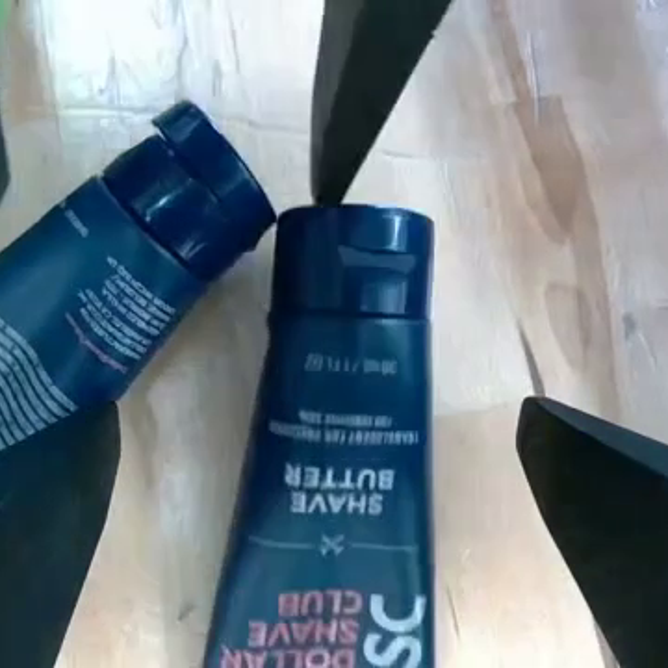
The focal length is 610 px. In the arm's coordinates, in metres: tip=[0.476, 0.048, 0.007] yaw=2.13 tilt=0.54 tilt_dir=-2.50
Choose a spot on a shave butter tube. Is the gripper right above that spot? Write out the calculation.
Shave butter tube: pixel (323, 462)
Spot straight below the gripper: (333, 434)
Offset right in the picture ≈ -0.002 m
Offset up in the picture ≈ -0.005 m
Picture right, in the arm's axes = (cos(yaw), sin(yaw)) = (cos(2.13), sin(2.13)) = (-0.531, 0.848)
Picture up, in the arm's axes = (-sin(yaw), cos(yaw)) = (-0.848, -0.531)
Move = offset right × picture right + offset up × picture up = -0.002 × (-0.531, 0.848) + (-0.005) × (-0.848, -0.531) = (0.005, 0.001) m
Goal = tip + move = (0.476, 0.048) + (0.005, 0.001) = (0.481, 0.049) m
Length of the move = √(0.005² + 0.001²) = 0.005 m
Lined up (within 0.02 m)? 0.005 < 0.02, so yes
